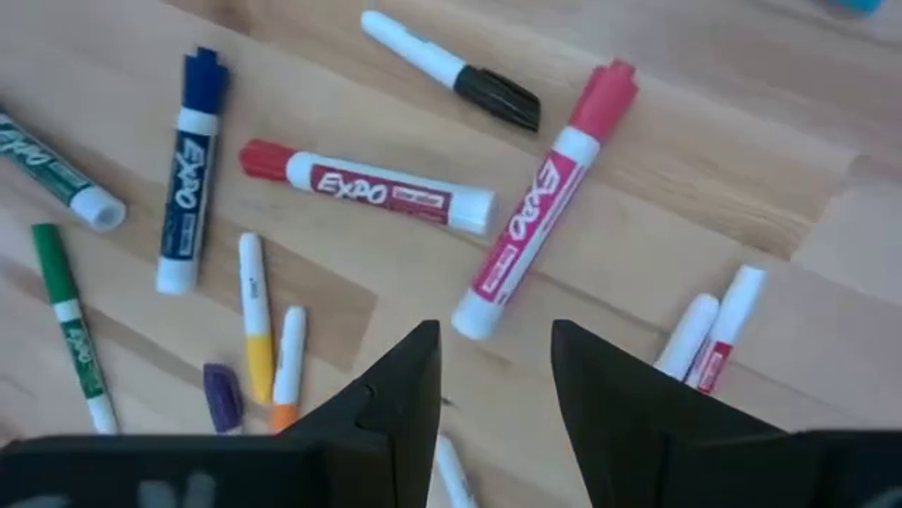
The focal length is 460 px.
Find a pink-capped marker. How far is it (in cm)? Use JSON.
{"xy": [540, 194], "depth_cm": 17.4}
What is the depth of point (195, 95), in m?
0.210
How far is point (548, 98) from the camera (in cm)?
18.3
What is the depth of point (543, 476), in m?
0.211
